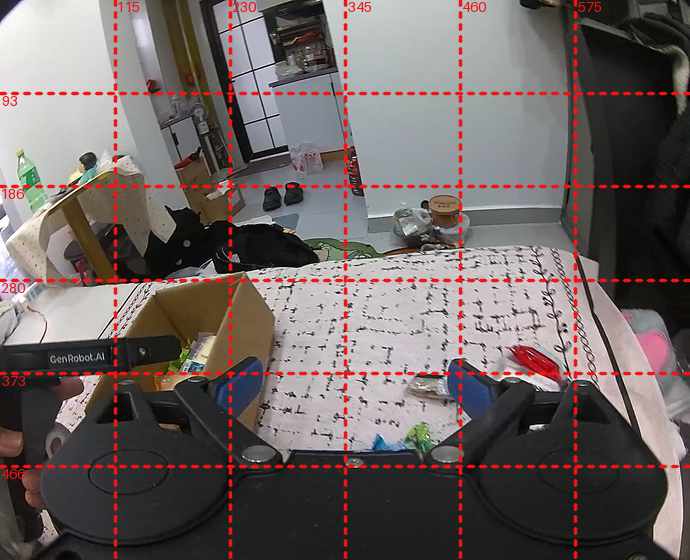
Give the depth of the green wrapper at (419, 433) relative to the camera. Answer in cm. 25.8 cm.
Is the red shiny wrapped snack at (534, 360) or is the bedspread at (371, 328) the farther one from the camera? The bedspread.
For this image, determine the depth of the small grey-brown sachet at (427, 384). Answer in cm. 28.0 cm.
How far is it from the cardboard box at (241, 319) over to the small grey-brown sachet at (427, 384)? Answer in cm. 19.4 cm.
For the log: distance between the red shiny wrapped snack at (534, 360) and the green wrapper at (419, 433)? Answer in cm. 12.4 cm.
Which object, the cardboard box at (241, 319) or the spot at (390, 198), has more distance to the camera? The spot at (390, 198).
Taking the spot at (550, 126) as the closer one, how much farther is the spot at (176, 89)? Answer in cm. 136.6 cm.
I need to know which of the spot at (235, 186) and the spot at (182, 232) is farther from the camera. The spot at (235, 186).
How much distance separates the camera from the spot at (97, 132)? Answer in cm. 124.0 cm.
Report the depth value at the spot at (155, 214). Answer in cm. 102.4 cm.
